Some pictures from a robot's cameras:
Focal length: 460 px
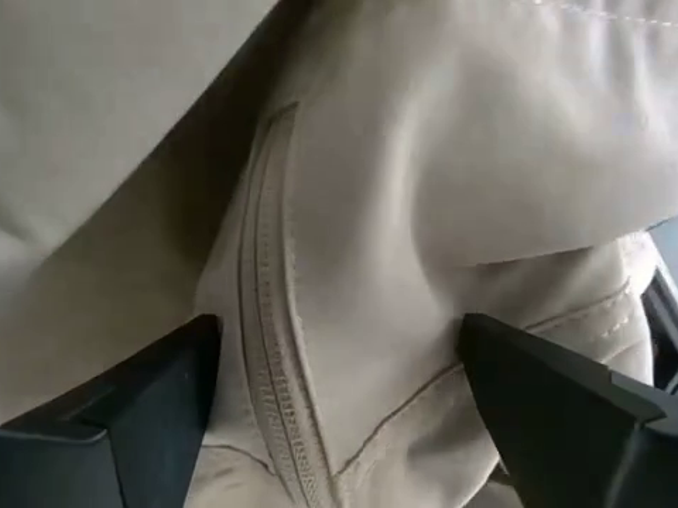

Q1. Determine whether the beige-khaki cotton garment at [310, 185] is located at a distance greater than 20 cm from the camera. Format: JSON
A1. {"estimate": false}

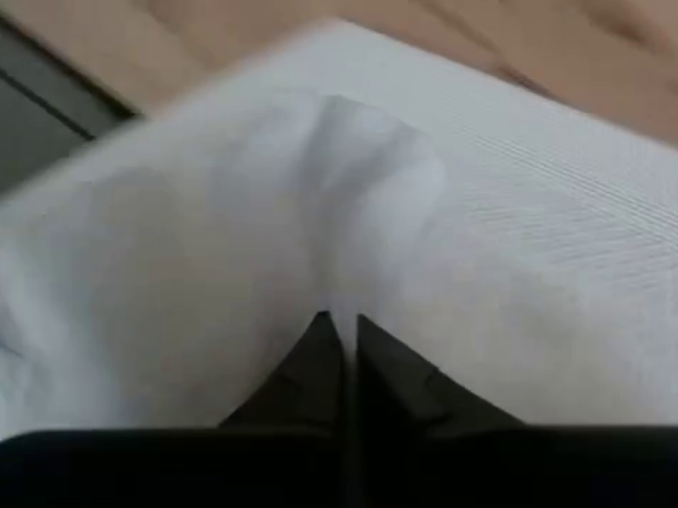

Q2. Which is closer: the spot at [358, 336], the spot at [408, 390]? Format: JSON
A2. {"estimate": "spot at [408, 390]"}

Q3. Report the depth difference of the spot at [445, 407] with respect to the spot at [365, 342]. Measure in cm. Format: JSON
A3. {"estimate_cm": -2.4}

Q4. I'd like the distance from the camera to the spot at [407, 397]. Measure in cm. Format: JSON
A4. {"estimate_cm": 6.7}

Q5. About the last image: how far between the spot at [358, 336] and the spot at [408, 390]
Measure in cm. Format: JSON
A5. {"estimate_cm": 2.4}

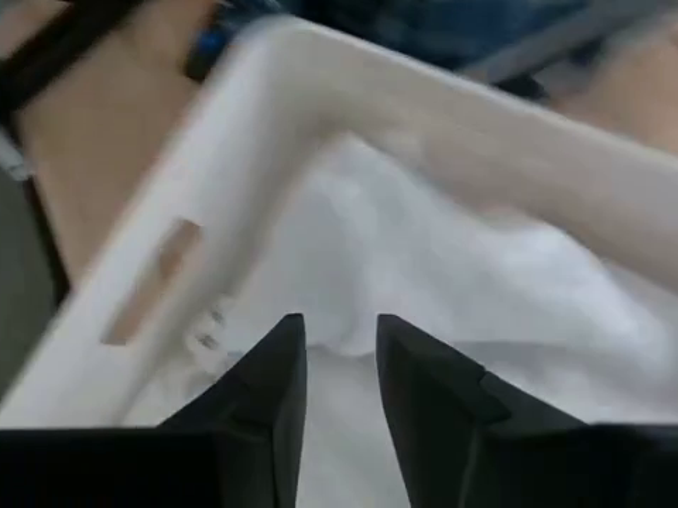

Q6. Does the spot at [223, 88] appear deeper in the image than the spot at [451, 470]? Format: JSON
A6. {"estimate": true}

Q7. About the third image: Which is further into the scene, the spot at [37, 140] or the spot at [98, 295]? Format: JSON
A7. {"estimate": "spot at [37, 140]"}

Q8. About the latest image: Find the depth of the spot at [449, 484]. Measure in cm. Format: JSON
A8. {"estimate_cm": 6.8}

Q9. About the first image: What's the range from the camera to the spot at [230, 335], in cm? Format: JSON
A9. {"estimate_cm": 9.4}

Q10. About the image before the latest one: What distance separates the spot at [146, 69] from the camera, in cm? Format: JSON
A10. {"estimate_cm": 34.9}

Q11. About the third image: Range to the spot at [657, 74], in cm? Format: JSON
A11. {"estimate_cm": 37.7}

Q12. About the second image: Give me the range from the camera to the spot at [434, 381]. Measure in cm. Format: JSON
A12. {"estimate_cm": 7.2}

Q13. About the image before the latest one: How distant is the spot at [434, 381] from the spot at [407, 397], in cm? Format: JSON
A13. {"estimate_cm": 0.7}

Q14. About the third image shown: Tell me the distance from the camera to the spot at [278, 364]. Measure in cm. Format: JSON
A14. {"estimate_cm": 7.6}

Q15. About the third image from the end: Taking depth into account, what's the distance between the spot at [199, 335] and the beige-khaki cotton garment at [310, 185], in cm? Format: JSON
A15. {"estimate_cm": 3.7}

